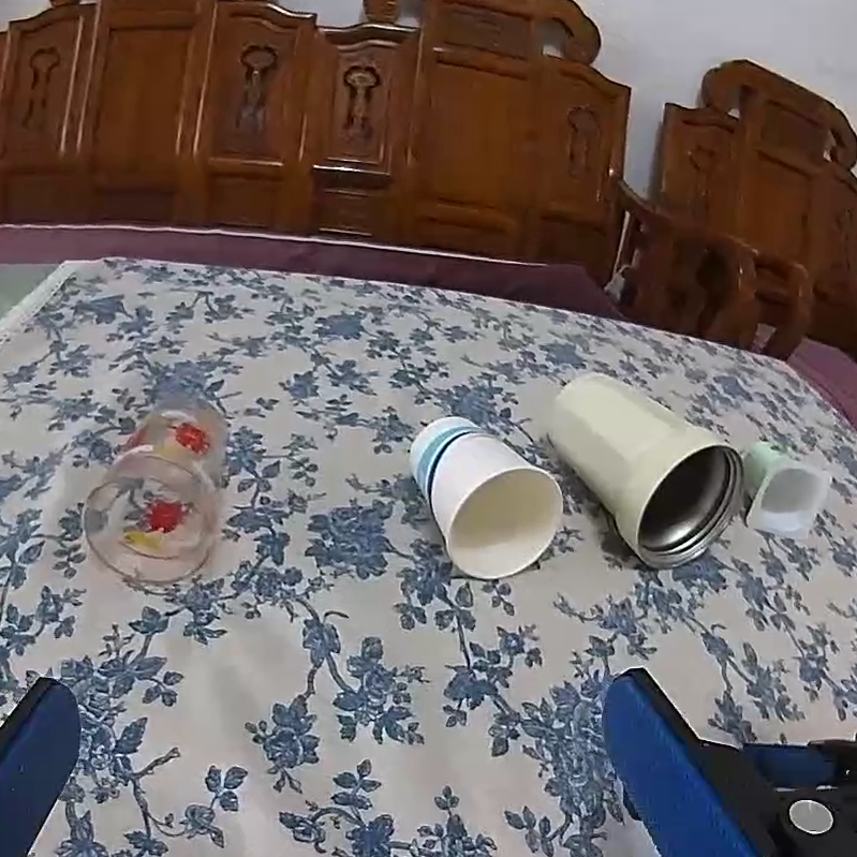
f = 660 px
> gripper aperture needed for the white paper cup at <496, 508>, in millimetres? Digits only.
60
